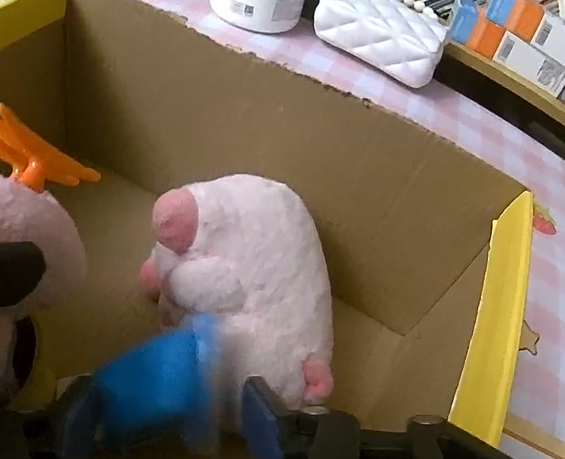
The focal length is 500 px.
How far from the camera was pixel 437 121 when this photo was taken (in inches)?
17.70

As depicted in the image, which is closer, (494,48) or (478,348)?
(478,348)

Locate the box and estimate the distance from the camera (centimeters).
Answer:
(487, 306), 16.5 centimeters

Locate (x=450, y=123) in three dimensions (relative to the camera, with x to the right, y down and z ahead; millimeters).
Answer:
(161, -100, 456)

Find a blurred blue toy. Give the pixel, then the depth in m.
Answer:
[158,384], 0.123 m

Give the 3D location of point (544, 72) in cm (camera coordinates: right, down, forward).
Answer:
(29.6, -17.2, 48.8)

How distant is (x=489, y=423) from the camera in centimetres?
11.8

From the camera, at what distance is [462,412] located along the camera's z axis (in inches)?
5.30

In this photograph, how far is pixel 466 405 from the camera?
135 millimetres

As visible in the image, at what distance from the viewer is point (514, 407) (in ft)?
0.879

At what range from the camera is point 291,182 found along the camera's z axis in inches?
9.33

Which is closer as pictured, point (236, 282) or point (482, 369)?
point (482, 369)

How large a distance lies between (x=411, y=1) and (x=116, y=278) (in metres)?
0.463

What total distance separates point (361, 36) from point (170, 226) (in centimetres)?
34.0

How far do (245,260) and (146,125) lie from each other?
10.6cm

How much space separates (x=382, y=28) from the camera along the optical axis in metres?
0.437

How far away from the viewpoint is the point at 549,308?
0.333m

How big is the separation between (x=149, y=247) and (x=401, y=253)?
0.129 meters

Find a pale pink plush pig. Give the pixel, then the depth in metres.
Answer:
(246, 278), 0.187 metres

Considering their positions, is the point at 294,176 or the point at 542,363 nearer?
the point at 294,176
